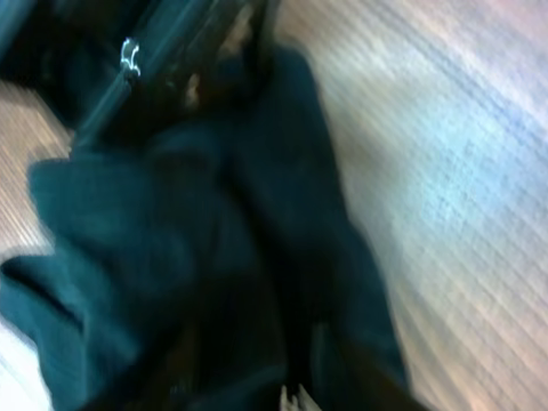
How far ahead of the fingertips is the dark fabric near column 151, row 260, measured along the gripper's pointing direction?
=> It's 10 millimetres.
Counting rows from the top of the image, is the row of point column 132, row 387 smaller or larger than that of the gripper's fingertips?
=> The row number is larger for point column 132, row 387.
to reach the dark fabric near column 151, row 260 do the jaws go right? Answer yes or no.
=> no
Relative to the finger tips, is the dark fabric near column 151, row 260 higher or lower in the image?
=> In the image, the dark fabric near column 151, row 260 appears higher than the finger tips.
